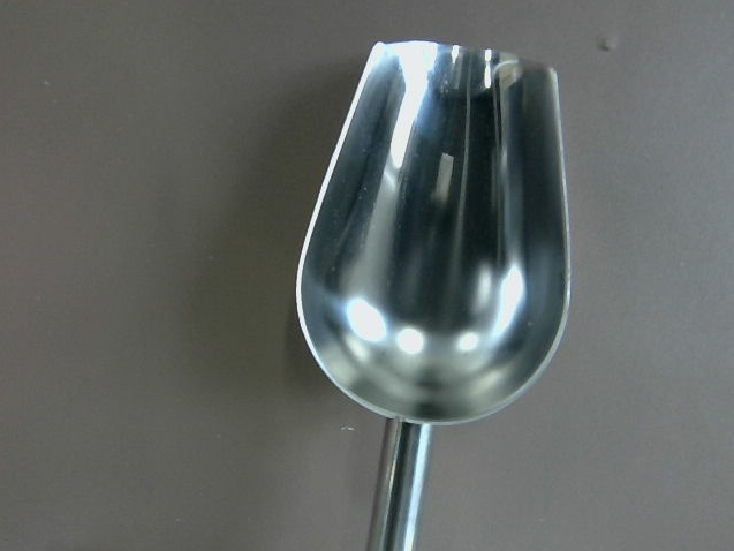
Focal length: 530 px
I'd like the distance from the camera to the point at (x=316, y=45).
22.2 cm
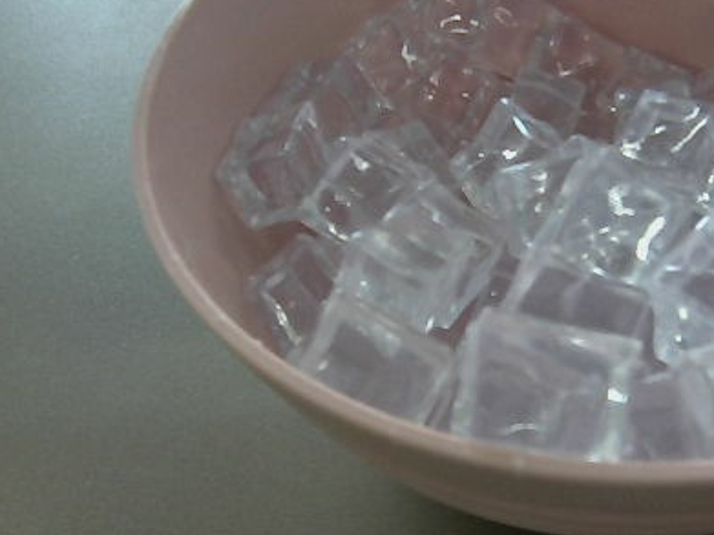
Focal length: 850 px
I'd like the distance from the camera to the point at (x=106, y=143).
34.1 cm
